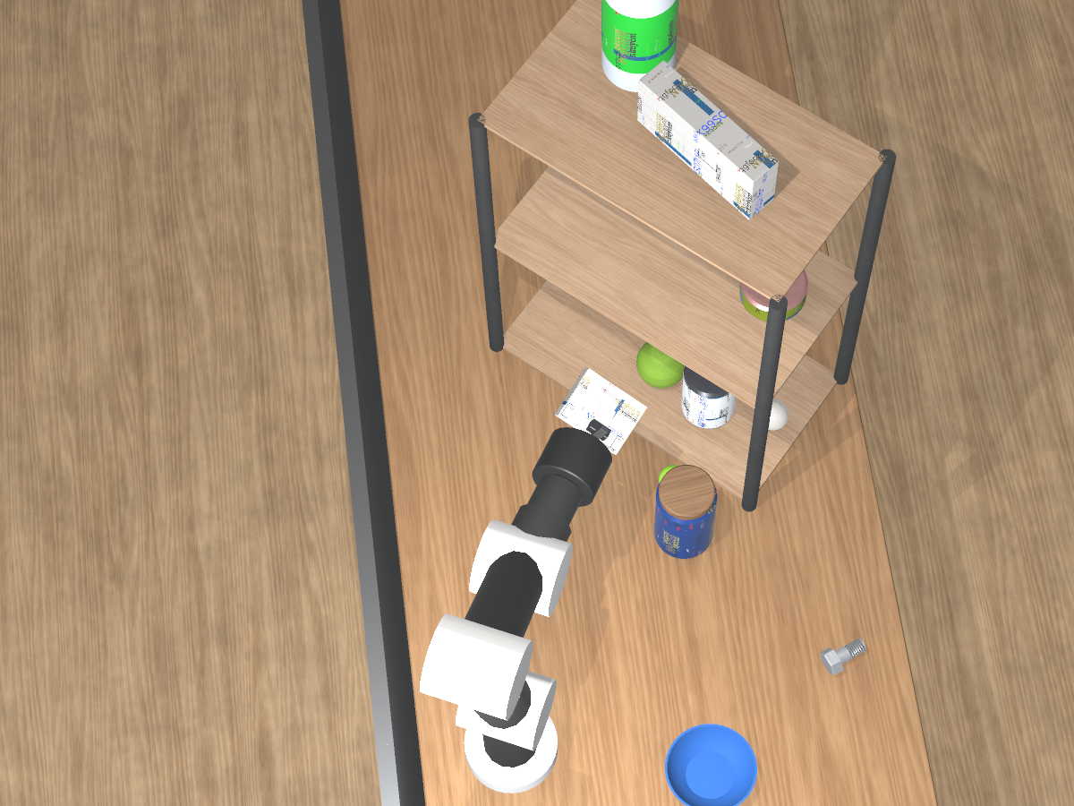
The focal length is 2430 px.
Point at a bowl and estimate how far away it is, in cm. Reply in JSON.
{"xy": [711, 767], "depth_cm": 314.2}
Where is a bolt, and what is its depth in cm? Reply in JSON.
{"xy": [841, 655], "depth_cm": 317.9}
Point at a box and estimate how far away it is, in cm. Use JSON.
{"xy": [707, 140], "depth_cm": 274.0}
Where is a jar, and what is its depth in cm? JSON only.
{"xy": [685, 511], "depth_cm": 313.5}
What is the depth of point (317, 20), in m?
3.126
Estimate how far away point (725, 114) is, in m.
2.755
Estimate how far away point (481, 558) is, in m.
2.875
